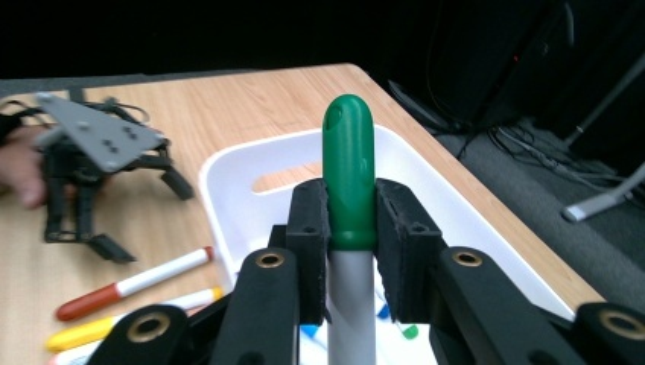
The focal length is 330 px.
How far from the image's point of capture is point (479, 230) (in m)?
0.25

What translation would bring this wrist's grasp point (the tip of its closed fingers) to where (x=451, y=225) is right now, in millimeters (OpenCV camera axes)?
(98, 27, 160)

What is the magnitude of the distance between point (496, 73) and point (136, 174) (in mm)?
1572

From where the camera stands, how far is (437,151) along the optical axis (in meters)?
0.55

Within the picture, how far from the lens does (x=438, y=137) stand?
1778 millimetres

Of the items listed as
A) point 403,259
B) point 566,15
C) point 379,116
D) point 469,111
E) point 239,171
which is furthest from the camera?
point 469,111

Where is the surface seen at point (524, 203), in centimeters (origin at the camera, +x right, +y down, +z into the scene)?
(95.0, 9.0, 153.9)

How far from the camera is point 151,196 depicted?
15.11 inches

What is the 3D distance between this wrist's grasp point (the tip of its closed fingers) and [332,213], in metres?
0.01

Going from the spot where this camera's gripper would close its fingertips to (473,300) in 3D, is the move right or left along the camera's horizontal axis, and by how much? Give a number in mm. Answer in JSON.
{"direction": "right", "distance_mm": 18}

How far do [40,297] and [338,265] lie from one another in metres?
0.33

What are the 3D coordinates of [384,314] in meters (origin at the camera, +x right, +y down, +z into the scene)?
(0.062, 0.129, 0.325)

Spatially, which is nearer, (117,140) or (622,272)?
(117,140)

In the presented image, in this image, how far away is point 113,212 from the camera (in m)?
0.36

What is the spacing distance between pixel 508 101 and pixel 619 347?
1929 millimetres

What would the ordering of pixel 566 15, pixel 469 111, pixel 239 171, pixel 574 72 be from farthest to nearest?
pixel 574 72
pixel 469 111
pixel 566 15
pixel 239 171

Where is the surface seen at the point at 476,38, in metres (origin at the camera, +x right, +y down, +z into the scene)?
(0.700, -0.653, 1.476)

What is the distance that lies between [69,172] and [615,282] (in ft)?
5.80

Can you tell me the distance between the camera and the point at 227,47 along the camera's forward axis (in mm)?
1165

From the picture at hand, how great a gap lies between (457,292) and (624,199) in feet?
7.33

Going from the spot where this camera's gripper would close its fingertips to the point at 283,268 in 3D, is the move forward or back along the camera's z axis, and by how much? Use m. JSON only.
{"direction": "back", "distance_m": 0.045}

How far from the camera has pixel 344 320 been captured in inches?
3.75

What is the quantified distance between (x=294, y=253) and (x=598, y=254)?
1.79m

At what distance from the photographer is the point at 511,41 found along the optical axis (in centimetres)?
139.7

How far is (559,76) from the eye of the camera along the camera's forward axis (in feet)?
5.88

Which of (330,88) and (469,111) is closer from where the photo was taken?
(330,88)
